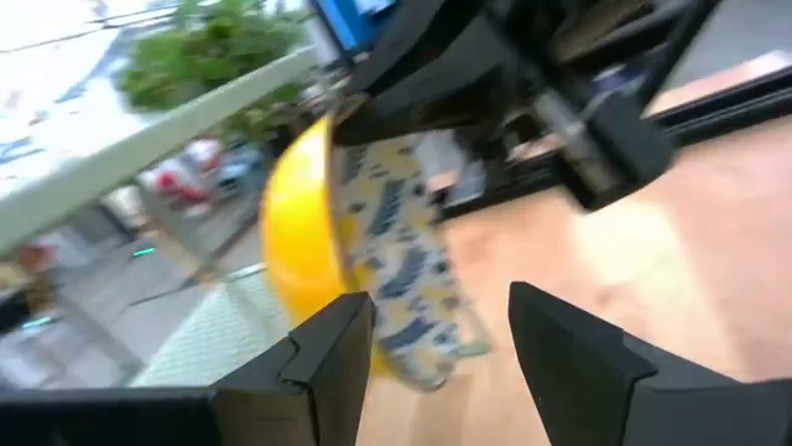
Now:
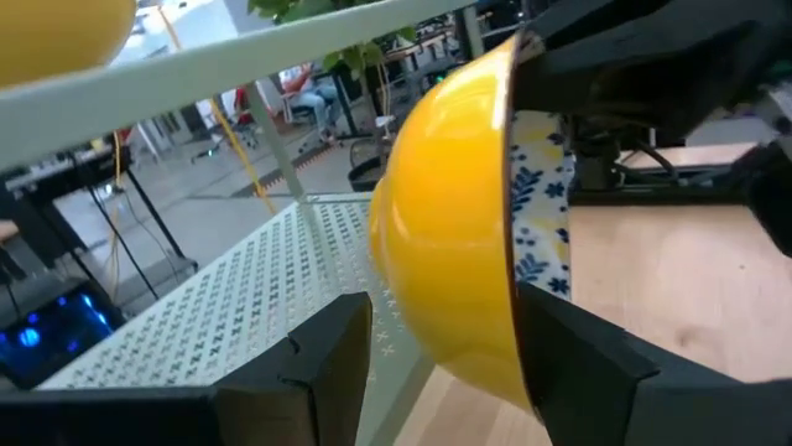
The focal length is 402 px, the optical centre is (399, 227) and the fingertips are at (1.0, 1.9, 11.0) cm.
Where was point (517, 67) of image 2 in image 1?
[337, 126]
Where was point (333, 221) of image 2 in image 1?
[262, 291]
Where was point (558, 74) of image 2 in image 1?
[383, 116]
